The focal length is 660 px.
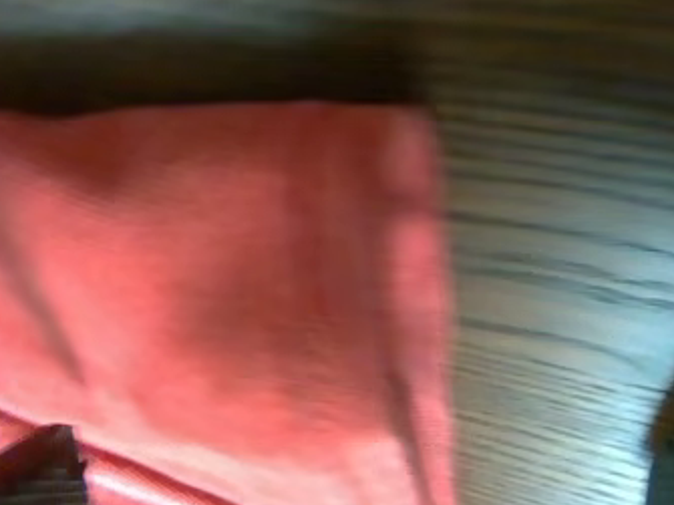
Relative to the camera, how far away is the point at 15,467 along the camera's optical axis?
0.080 m

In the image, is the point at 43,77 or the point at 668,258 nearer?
the point at 668,258

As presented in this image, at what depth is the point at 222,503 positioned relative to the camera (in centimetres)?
12.9

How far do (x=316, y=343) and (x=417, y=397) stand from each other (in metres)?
0.020

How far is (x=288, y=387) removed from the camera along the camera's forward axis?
93 millimetres

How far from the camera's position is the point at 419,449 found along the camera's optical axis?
0.105m

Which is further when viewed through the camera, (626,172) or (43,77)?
(43,77)

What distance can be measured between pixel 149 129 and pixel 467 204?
0.044 metres

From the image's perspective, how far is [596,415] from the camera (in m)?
0.098

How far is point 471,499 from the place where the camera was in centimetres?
12.2

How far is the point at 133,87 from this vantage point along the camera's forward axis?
0.095 metres

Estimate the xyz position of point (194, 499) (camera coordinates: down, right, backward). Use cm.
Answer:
(4.8, -2.8, -13.1)

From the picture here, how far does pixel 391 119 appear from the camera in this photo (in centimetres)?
8.0

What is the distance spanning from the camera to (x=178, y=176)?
0.084 metres

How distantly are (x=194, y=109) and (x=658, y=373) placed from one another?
0.241 feet

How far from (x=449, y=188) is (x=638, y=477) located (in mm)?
58

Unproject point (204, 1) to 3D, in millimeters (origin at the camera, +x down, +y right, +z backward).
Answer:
(-32, -17, -82)

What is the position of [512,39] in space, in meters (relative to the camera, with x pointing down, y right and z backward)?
(-0.024, 0.019, -0.070)

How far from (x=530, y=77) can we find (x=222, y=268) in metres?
0.045

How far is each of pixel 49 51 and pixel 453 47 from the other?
61 mm
